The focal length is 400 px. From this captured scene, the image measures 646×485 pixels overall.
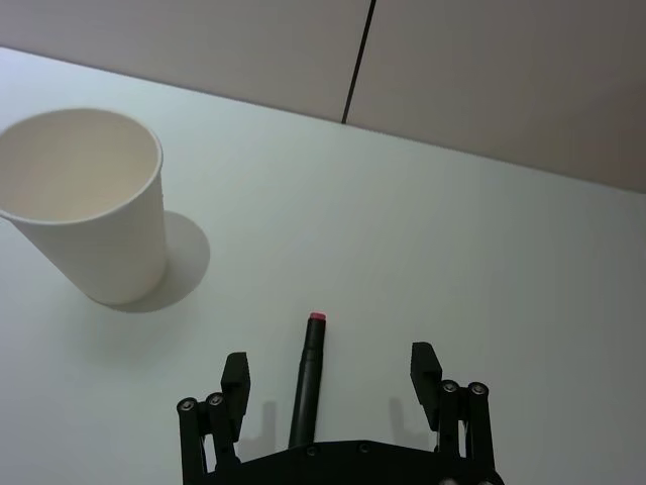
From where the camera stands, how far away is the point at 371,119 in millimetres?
431

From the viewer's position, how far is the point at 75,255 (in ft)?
0.701

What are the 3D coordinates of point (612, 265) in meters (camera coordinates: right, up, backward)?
(0.290, -0.022, -0.391)

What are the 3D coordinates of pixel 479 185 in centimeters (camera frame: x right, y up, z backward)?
(17.0, 6.1, -42.3)

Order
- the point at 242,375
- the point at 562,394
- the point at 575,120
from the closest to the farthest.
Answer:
the point at 242,375 → the point at 562,394 → the point at 575,120

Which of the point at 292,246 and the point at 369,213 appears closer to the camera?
the point at 292,246

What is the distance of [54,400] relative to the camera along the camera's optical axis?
25.1 centimetres

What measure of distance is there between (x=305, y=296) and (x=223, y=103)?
244 millimetres

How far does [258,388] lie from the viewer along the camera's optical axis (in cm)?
27.6

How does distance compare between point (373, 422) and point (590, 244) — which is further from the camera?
point (590, 244)

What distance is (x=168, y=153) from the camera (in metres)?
0.381

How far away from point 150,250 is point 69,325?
8.9 centimetres

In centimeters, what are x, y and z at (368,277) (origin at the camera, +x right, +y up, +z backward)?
(4.1, -2.9, -33.9)

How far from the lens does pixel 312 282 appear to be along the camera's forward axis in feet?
1.075

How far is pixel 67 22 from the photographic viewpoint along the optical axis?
1.291ft

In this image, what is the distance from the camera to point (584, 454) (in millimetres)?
288

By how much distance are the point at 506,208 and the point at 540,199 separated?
48mm

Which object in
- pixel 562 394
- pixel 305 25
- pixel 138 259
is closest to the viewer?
pixel 138 259

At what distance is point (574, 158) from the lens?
1.390ft

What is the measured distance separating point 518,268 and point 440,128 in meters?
0.166

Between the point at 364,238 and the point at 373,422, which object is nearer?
the point at 373,422

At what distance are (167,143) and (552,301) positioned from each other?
39.1cm

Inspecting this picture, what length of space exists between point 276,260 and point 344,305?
6.8cm
